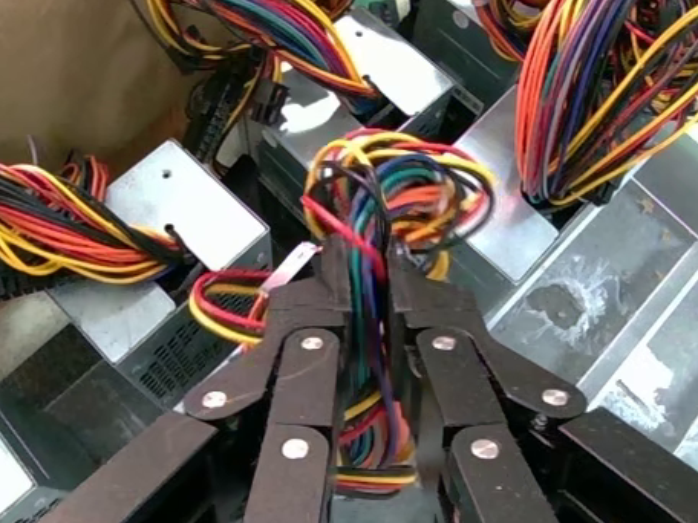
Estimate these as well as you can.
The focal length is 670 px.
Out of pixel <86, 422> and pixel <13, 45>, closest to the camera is pixel <13, 45>.
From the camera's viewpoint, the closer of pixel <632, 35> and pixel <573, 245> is pixel <632, 35>.
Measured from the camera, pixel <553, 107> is 25.7 centimeters away.
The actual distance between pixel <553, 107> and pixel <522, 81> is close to 1.6 centimeters.
